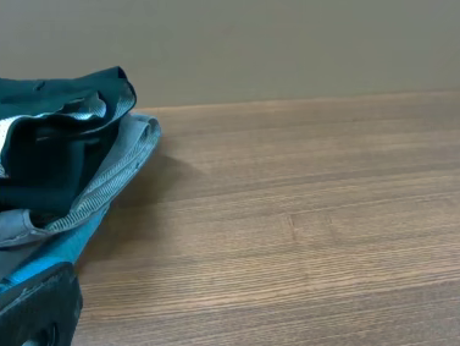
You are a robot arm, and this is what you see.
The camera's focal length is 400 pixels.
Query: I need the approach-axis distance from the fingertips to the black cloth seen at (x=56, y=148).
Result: around 172 mm
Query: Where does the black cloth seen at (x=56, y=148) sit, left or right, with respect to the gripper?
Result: left
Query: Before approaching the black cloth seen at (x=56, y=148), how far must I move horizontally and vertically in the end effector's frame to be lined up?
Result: left 151 mm, down 51 mm
